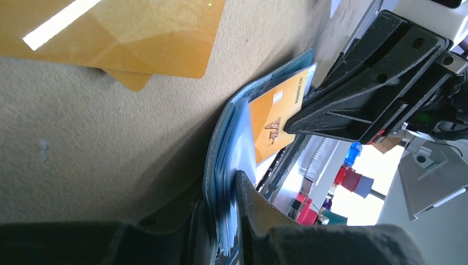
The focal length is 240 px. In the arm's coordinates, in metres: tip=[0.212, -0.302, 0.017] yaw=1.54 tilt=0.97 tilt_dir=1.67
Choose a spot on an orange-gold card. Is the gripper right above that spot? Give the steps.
Orange-gold card: pixel (274, 107)
Going straight down, the gripper lands at: (211, 165)
Offset right in the image ≈ 0.053 m
Offset up in the image ≈ 0.020 m
Image right, in the arm's axes = (cos(yaw), sin(yaw)) = (cos(1.54), sin(1.54)) = (0.031, 1.000)
Image up, in the arm's axes = (-sin(yaw), cos(yaw)) = (-1.000, 0.031)
Move = offset right · image right + offset up · image up = 0.053 · (0.031, 1.000) + 0.020 · (-1.000, 0.031) = (-0.018, 0.054) m
Goal = tip + move = (0.212, -0.302) + (-0.018, 0.054) = (0.194, -0.248) m
Length of the move = √((-0.018)² + 0.054²) = 0.057 m
Lined up (within 0.02 m)? 0.057 ≥ 0.02, so no
